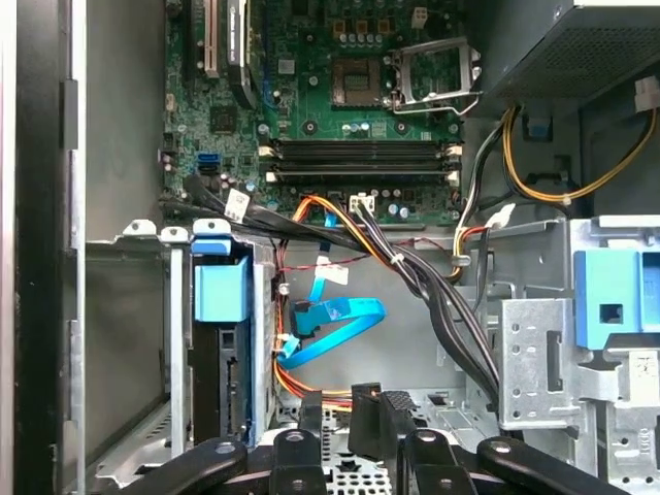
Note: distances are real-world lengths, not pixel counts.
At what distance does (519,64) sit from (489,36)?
0.055 meters

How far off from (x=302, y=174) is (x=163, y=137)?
12.0cm

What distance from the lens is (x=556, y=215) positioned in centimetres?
34.6

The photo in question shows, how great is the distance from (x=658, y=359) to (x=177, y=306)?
228mm

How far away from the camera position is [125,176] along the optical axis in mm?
268

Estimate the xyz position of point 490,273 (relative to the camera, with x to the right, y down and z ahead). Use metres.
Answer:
(0.111, 0.015, 0.279)

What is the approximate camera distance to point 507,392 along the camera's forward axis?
189 mm

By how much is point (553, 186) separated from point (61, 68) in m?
0.353

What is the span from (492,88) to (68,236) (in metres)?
0.284

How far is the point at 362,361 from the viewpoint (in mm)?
350

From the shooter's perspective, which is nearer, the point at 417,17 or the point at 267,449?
the point at 267,449

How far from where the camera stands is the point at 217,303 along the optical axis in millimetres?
192

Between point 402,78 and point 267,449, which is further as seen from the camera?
point 402,78

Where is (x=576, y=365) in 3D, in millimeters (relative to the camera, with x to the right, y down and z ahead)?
(117, 53, 190)

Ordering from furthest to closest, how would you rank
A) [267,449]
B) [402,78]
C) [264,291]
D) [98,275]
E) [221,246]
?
1. [402,78]
2. [98,275]
3. [264,291]
4. [221,246]
5. [267,449]

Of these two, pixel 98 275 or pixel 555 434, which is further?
pixel 98 275

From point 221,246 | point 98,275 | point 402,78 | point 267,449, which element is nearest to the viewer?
point 267,449

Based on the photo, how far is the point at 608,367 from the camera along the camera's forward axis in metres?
0.191

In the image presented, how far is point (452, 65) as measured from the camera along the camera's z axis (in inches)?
12.99

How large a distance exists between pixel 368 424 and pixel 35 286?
15.2 centimetres

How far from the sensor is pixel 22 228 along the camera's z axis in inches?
6.88

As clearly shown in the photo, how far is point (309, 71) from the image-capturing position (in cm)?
33.7

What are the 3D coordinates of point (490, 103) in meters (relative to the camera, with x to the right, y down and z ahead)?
(0.128, -0.117, 0.320)
